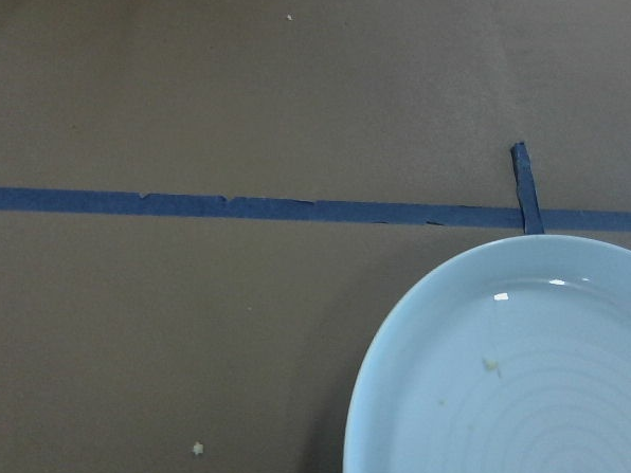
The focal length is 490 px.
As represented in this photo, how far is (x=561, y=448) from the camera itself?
0.599 feet

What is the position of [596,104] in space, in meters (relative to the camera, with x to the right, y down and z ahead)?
(0.147, -0.069, 0.258)

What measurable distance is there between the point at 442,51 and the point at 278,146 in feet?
0.34

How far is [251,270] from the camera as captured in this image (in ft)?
0.64

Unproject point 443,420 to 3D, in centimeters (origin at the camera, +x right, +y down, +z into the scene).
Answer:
(4.6, 6.7, 17.9)

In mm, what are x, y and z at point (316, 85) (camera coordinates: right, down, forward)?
(0, -72, 235)

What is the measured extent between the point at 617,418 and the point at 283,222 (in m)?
0.15

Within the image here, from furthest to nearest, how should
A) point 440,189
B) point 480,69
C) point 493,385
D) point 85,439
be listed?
point 480,69 → point 440,189 → point 493,385 → point 85,439

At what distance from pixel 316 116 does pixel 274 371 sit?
4.57 inches

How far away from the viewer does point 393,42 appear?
0.828 feet

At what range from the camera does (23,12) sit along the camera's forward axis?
0.23 metres

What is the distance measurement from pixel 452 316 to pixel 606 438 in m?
0.07

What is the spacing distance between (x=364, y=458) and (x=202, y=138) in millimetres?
143

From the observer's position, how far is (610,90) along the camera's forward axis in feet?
0.87

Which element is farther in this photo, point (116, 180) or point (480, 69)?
point (480, 69)

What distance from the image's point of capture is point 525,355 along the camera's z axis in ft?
0.63

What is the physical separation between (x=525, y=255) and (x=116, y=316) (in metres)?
0.16

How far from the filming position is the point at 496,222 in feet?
0.73

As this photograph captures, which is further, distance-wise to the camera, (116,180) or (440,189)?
(440,189)

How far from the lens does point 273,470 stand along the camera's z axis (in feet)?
0.55

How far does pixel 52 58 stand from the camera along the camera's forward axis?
0.22 meters

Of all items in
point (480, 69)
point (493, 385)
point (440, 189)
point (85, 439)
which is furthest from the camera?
point (480, 69)

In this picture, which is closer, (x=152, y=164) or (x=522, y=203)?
(x=152, y=164)
